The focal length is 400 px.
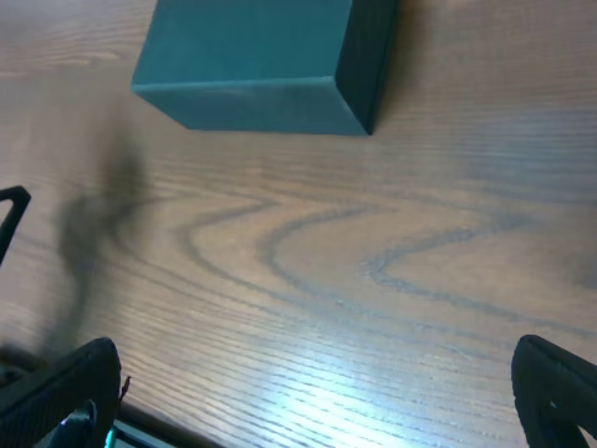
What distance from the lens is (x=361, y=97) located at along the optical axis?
302 mm

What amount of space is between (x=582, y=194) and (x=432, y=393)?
159 millimetres

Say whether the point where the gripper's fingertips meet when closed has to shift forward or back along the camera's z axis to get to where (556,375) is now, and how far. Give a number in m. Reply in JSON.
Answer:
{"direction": "back", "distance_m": 0.018}

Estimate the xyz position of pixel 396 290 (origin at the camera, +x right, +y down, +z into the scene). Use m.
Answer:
(0.070, 0.047, 0.287)

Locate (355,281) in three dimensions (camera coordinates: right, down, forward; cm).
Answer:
(4.3, 4.3, 30.2)

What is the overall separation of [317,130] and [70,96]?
400 mm

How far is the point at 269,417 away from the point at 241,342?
6.1cm

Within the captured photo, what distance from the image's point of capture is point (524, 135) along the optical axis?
273 mm

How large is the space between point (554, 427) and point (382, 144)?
0.264 metres

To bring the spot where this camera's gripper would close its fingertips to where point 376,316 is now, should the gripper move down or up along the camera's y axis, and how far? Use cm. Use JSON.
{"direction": "down", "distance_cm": 3.2}

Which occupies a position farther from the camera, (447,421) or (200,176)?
(200,176)

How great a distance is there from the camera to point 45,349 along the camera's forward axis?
0.444 meters

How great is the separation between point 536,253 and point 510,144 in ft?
0.255

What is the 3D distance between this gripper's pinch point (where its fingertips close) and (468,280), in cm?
20.4

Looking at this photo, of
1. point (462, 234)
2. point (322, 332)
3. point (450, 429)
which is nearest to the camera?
point (450, 429)

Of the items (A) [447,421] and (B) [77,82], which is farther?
(B) [77,82]

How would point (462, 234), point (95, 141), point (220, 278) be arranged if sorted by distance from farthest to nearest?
1. point (95, 141)
2. point (220, 278)
3. point (462, 234)

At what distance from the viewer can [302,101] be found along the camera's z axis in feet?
0.966

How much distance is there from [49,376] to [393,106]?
12.01 inches

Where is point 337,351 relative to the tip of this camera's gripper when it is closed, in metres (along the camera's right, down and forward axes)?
(0.026, 0.059, 0.200)

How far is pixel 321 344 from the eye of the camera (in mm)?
302

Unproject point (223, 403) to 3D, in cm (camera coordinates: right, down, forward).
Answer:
(-6.0, 14.5, 32.7)

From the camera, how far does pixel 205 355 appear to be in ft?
1.138

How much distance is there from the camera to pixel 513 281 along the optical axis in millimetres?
254

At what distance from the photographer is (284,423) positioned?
299mm

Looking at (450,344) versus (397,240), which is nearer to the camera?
(450,344)

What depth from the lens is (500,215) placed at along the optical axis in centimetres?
26.7
